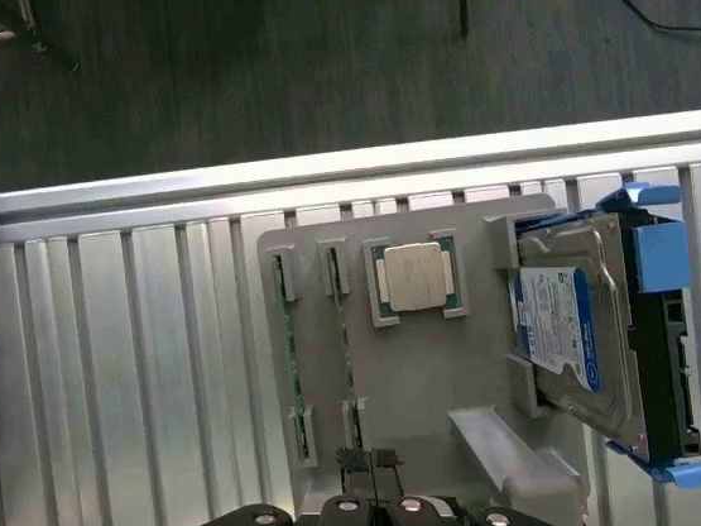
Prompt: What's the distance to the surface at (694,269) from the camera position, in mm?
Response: 352 millimetres

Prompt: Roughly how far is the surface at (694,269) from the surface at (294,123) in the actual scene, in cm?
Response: 98.7 centimetres

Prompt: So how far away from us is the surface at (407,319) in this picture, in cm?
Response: 34.3 centimetres

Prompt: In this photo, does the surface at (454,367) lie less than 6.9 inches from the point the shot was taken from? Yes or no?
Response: no

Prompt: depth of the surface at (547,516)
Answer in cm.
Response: 20.5 centimetres

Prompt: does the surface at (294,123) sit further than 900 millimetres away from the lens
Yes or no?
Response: yes

